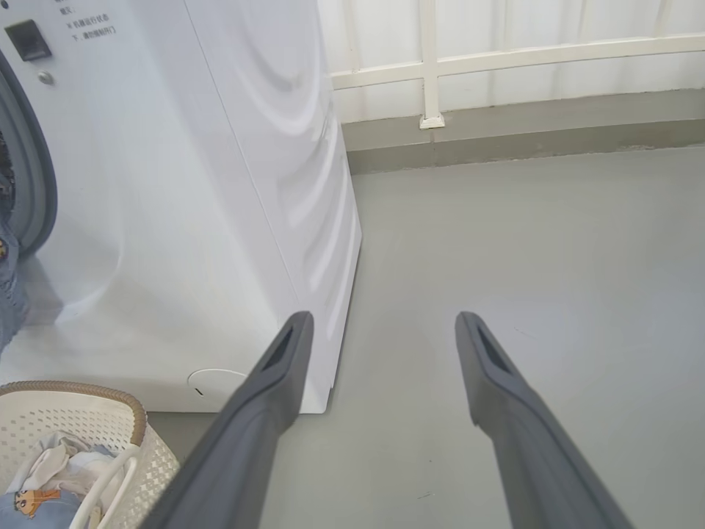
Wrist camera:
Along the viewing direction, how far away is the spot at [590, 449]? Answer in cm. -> 37 cm
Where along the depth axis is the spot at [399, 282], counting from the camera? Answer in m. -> 0.64 m
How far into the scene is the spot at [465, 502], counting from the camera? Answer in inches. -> 14 in
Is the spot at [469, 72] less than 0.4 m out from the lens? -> no
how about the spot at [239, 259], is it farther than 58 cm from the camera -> no
